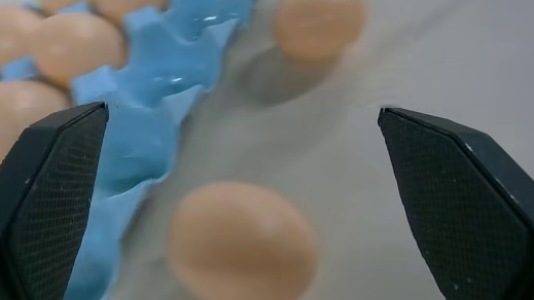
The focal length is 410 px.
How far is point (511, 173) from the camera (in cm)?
6.6
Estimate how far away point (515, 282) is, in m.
0.059
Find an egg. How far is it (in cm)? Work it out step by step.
Pixel: (242, 248)
Endpoints: (169, 230), (317, 267)
Size in pixels = sqrt((317 - 169)^2 + (267 - 230)^2) = 153 px
Physical size: about 4.6 cm
Depth = focal length * physical size / size in pixels = 410 * 4.6 / 153 = 12.3 cm
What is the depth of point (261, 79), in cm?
21.3
